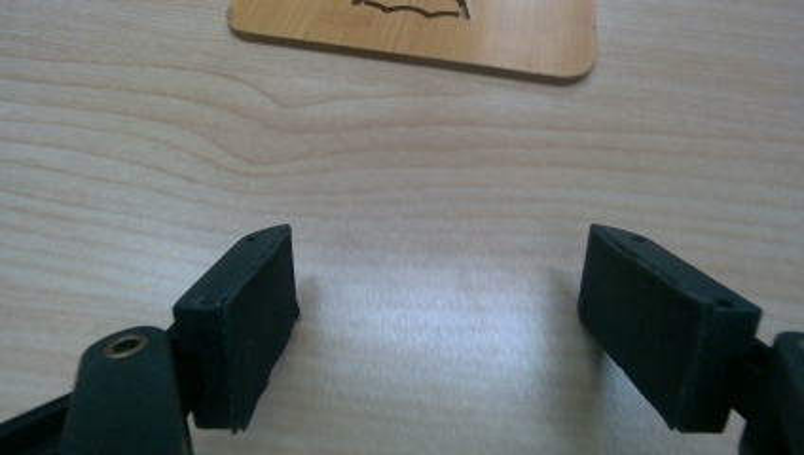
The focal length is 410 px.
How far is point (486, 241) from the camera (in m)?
0.12
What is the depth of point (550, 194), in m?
0.12
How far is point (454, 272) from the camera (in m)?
0.11
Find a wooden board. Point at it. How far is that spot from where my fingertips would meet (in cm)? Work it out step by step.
Where the fingertips would meet: pixel (433, 251), depth: about 11.2 cm
Wooden board: pixel (528, 36), depth: about 15.2 cm
Ahead = object depth - fingertip depth = 15.2 - 11.2 = 4.0 cm
Right of the fingertips: about 3.8 cm
Down from the fingertips: about -7.7 cm
Distance = sqrt(ahead^2 + right^2 + down^2) = sqrt(4.0^2 + 3.8^2 + (-7.7)^2) = 9.5 cm
